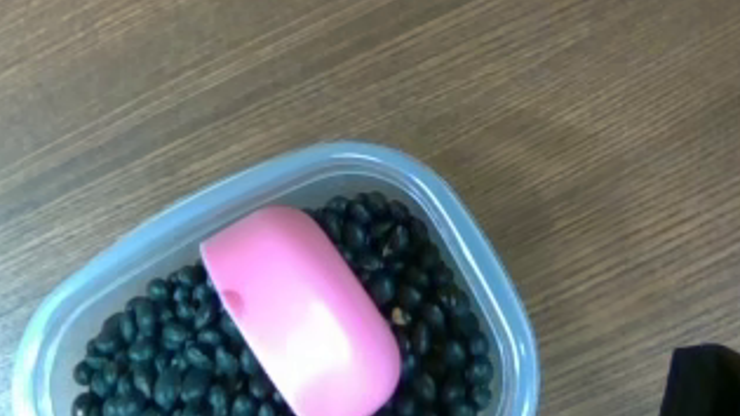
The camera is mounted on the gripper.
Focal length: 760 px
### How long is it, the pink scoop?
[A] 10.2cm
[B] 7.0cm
B

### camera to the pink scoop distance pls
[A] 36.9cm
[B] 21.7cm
B

